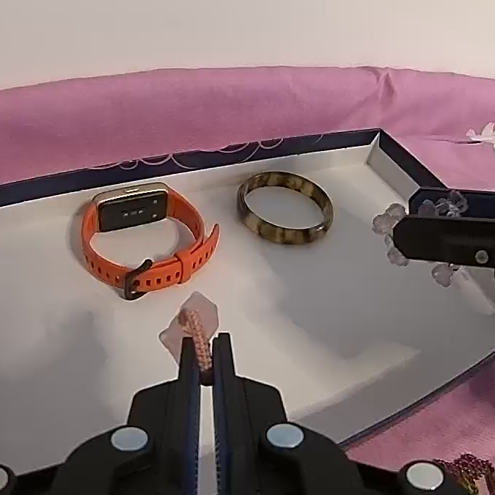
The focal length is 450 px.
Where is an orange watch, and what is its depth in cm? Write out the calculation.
Pixel: (138, 205)
Opposite edges: (93, 199), (189, 278)
Size in pixels = √((189 − 93)² + (278 − 199)²) = 124 px
Real size ≈ 6.8 cm
Distance from the camera = focal length × real size ÷ size in pixels = 450 × 6.8 ÷ 124 = 24.7 cm
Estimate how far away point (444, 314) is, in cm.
23.2
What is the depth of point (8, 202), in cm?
24.0
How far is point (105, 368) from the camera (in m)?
0.192
